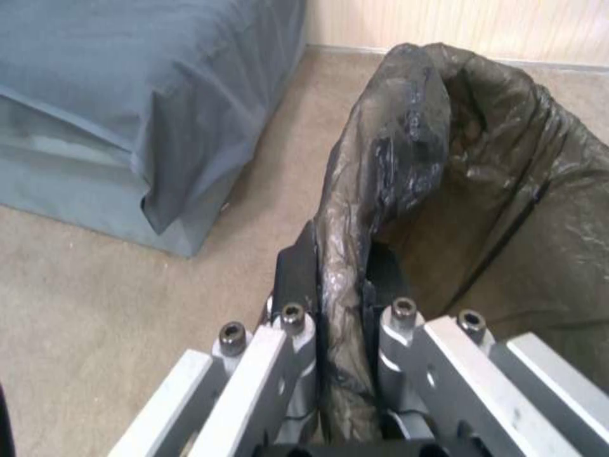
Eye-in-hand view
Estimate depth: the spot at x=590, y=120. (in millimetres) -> 780 millimetres
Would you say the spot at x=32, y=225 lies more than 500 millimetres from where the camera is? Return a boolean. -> true
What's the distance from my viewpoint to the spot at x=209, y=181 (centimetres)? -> 51.0 centimetres
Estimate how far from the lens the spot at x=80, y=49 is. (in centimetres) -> 42.4 centimetres
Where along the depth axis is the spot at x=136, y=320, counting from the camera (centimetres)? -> 53.7 centimetres
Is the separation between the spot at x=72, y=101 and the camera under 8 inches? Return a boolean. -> false
